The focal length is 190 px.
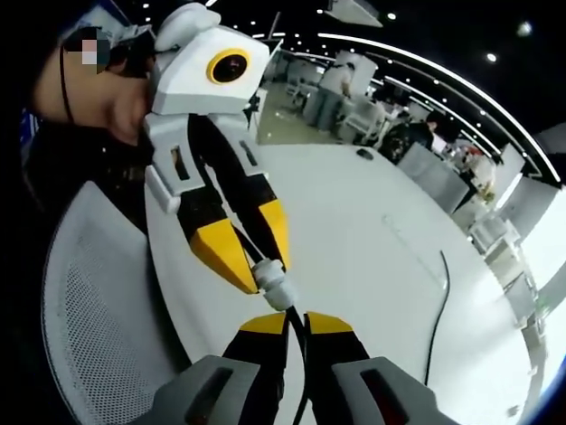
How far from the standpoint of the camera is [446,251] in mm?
510

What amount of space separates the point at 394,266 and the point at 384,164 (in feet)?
2.419

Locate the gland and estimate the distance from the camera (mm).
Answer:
(274,287), 101 mm

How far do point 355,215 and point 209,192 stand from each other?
1.528 ft

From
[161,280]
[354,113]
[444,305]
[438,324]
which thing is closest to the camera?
[161,280]

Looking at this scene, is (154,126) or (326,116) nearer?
(154,126)

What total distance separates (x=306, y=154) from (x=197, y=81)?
64.6 centimetres

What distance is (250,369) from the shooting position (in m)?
0.046

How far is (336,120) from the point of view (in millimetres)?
3215

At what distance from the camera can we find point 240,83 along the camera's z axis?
11.2cm

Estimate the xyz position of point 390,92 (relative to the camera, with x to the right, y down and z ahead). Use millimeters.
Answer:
(1801, -2086, 2423)

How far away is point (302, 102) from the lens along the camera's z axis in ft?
12.697

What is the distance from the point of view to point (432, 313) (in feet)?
1.017

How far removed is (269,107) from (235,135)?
4.330 m

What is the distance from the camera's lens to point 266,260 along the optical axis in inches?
4.31

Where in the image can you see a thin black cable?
(296,322)

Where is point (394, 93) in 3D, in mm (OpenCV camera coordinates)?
(1869, -2062, 2383)

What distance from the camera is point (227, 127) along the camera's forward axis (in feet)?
0.428

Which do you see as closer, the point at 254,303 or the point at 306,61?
the point at 254,303
